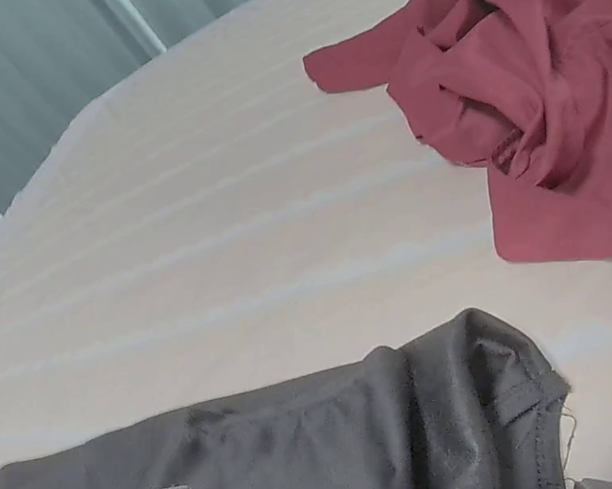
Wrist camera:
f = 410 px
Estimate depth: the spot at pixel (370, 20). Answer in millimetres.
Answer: Approx. 507 mm
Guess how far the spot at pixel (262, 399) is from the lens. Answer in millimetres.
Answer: Approx. 214 mm
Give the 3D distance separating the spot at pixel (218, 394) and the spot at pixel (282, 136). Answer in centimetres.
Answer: Approx. 25.7 cm
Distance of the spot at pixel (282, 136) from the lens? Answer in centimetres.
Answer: Approx. 40.4 cm
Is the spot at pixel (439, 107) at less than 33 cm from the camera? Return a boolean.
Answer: True
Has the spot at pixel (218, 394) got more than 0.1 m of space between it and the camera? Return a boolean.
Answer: True
